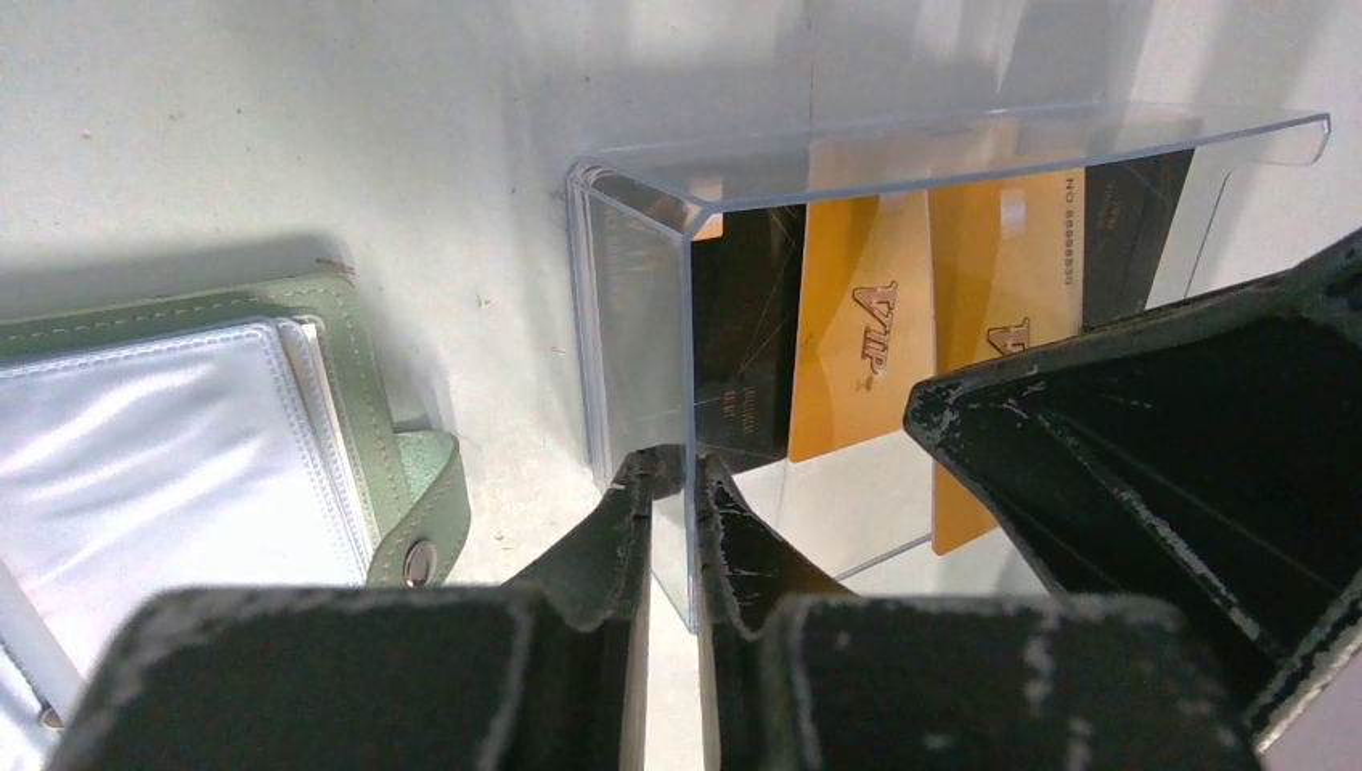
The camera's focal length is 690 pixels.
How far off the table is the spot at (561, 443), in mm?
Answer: 0 millimeters
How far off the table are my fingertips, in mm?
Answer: 46 millimeters
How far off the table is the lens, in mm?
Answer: 156 millimeters
